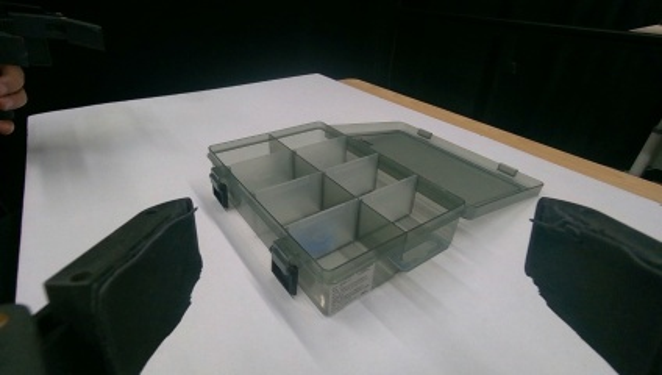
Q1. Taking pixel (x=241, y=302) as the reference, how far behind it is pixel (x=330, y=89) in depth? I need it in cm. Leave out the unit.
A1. 41.1

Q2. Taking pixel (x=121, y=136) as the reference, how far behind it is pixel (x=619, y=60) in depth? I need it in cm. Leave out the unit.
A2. 86.1

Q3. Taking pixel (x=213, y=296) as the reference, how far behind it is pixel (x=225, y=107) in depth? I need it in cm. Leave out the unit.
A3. 31.2

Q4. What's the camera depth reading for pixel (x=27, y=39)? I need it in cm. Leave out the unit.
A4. 34.2

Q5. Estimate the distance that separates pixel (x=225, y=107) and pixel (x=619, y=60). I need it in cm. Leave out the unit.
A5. 152.2

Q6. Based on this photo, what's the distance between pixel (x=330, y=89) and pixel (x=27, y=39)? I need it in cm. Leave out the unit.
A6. 42.2

